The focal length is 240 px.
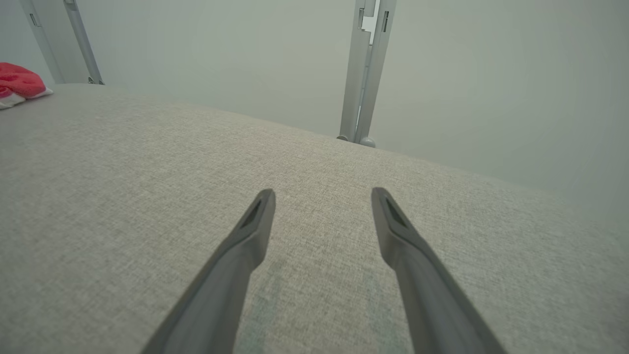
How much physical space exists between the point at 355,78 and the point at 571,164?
0.418 meters

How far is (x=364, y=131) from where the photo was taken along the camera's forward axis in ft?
1.756

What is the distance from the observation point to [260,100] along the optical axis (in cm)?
58.1

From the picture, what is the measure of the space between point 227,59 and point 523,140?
0.628 meters

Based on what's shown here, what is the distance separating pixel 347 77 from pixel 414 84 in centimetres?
13.0

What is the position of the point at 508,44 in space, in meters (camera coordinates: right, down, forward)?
(0.304, -0.210, 0.361)

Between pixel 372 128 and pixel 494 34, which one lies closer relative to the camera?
pixel 494 34

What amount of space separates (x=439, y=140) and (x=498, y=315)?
43.6 cm

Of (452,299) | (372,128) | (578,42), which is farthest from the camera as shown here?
(372,128)

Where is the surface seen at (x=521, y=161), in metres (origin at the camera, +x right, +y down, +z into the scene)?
(0.385, -0.031, 0.436)

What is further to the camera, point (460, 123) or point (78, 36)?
point (78, 36)

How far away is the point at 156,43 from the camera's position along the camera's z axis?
23.58 inches

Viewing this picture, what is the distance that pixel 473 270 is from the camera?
0.400 ft

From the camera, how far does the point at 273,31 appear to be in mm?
483

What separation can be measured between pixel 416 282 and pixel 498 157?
0.503 m

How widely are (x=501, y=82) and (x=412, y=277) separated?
0.468m

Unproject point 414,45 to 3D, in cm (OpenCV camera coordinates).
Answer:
(17.6, -23.1, 41.3)

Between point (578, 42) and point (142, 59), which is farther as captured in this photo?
point (142, 59)

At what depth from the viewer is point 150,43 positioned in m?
0.605

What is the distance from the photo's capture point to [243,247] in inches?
3.07

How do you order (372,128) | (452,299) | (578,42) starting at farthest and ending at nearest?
(372,128), (578,42), (452,299)

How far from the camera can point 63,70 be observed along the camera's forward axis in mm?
691

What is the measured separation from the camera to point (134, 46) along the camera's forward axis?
2.066 ft
